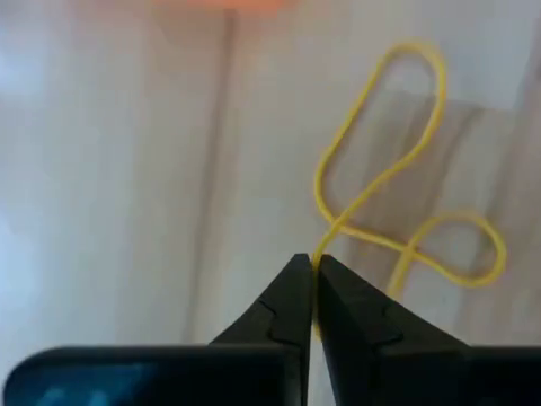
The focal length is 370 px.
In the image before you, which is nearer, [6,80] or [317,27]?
[317,27]

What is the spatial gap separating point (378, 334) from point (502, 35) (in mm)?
109

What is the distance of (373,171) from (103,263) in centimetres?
11.3

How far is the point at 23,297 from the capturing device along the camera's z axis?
16.0 centimetres

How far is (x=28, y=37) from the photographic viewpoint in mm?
142

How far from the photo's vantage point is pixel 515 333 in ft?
0.417

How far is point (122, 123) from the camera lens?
14.1 centimetres

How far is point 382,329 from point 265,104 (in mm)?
91

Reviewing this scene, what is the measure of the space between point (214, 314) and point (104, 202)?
0.205ft

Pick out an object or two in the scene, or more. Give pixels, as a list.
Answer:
- yellow rubber band (377, 184)

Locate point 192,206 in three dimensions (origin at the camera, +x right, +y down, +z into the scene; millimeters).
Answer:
(-30, 2, 141)

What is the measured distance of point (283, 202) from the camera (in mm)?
134

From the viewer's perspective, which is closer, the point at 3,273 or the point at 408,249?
the point at 408,249

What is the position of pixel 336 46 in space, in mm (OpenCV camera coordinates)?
(22, -53, 124)

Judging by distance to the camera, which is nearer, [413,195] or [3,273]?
[413,195]

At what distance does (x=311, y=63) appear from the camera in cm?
12.6

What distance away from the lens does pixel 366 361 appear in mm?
61

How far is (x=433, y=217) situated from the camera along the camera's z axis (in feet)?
0.414
